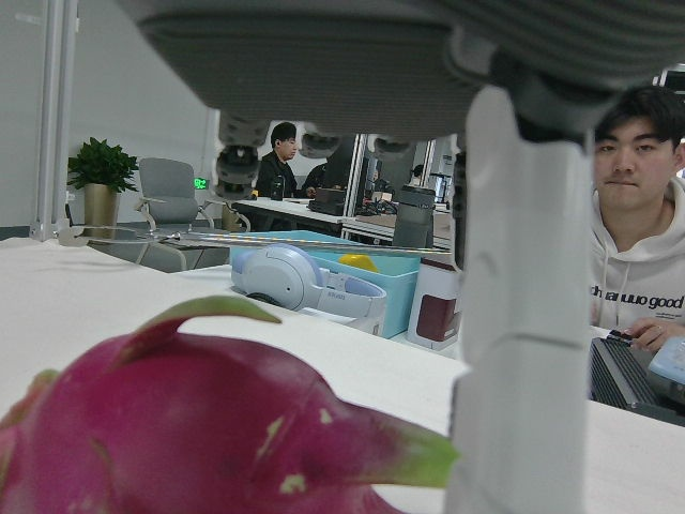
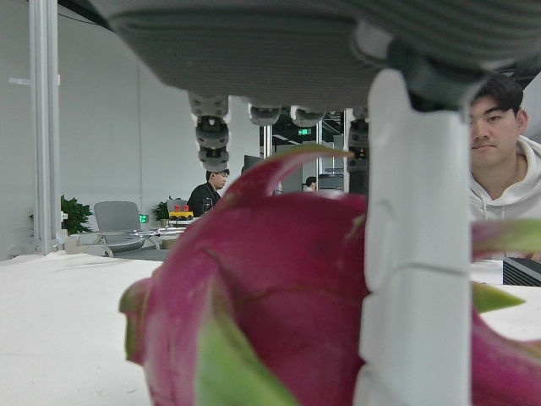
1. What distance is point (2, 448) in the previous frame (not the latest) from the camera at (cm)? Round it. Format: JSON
{"estimate_cm": 14}
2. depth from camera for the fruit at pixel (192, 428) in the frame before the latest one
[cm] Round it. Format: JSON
{"estimate_cm": 12}
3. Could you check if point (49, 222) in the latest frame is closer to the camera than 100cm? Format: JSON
{"estimate": true}
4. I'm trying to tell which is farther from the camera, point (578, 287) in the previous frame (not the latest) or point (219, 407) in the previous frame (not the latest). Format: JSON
{"estimate": "point (219, 407) in the previous frame (not the latest)"}
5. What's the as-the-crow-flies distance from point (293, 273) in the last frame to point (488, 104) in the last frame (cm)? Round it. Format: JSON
{"estimate_cm": 113}
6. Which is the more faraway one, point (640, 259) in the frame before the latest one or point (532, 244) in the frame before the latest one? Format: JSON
{"estimate": "point (640, 259) in the frame before the latest one"}
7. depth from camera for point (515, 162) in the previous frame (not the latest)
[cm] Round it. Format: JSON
{"estimate_cm": 7}
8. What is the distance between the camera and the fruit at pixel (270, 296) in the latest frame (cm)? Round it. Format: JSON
{"estimate_cm": 9}
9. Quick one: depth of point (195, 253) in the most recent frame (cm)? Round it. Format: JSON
{"estimate_cm": 11}
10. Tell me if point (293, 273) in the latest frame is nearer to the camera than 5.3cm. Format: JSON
{"estimate": false}
